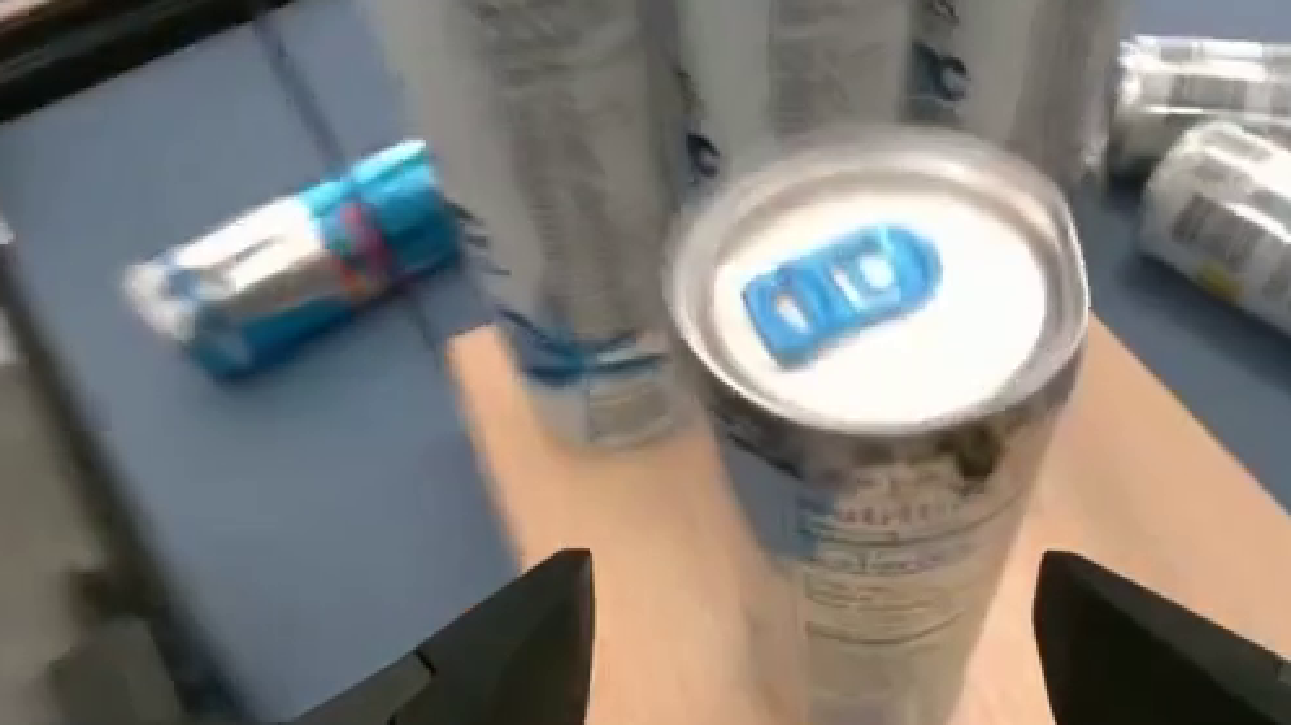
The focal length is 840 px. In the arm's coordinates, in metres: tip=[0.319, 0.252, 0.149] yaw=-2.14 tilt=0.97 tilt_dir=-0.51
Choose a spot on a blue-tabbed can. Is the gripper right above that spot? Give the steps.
Blue-tabbed can: pixel (879, 430)
Spot straight below the gripper: (826, 584)
Gap right in the picture ≈ 0.006 m
Gap up in the picture ≈ 0.005 m
Picture right, in the arm's axes = (cos(yaw), sin(yaw)) = (cos(-2.14), sin(-2.14)) = (-0.539, -0.842)
Picture up, in the arm's axes = (-sin(yaw), cos(yaw)) = (0.842, -0.539)
Move = gap right · picture right + gap up · picture up = 0.006 · (-0.539, -0.842) + 0.005 · (0.842, -0.539) = (0.001, -0.008) m
Goal = tip + move = (0.319, 0.252) + (0.001, -0.008) = (0.320, 0.244) m
Distance to move = √(0.001² + (-0.008)²) = 0.008 m
Lined up (within 0.02 m)? 0.008 < 0.02, so yes
